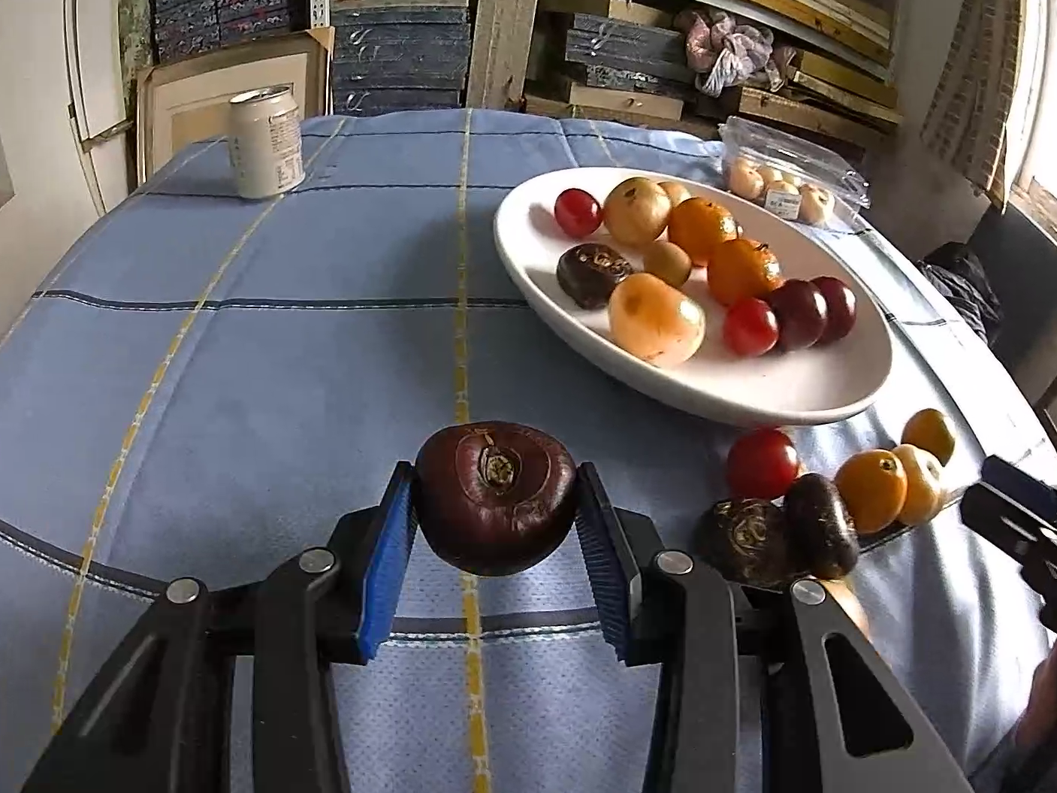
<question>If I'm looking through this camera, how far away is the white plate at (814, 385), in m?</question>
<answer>about 0.210 m</answer>
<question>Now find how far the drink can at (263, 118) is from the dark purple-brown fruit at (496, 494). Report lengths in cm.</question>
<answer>about 34.1 cm</answer>
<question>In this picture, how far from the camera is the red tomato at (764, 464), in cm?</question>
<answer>about 15.5 cm</answer>
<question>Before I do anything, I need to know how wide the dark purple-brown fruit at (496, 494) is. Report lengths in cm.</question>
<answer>about 3.9 cm</answer>
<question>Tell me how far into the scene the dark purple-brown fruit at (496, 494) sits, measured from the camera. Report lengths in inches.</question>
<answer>about 4.2 in</answer>
